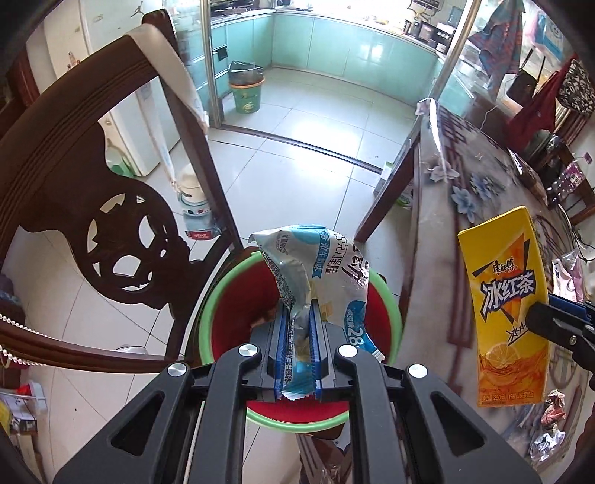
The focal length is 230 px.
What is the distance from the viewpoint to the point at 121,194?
0.212 m

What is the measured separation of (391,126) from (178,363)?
2056mm

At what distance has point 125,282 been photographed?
0.249m

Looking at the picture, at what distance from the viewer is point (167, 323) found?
0.850 metres

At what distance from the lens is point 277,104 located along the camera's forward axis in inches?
61.84

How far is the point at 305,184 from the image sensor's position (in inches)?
47.61

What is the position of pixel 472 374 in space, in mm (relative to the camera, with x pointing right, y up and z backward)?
(192, -136, -169)

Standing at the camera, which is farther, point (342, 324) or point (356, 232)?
point (356, 232)

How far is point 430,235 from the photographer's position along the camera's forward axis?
0.257 metres

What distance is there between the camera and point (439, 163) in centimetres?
31.4

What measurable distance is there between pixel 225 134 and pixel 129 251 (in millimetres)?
1392

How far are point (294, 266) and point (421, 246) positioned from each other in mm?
221

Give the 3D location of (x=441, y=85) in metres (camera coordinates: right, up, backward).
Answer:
(0.651, 0.749, -0.680)

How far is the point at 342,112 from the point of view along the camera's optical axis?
1.596 meters

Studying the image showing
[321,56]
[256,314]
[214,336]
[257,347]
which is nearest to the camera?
[257,347]

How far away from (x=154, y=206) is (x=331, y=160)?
4.002ft

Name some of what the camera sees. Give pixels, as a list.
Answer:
- dark carved wooden chair (93, 209)

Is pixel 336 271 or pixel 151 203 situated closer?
pixel 336 271
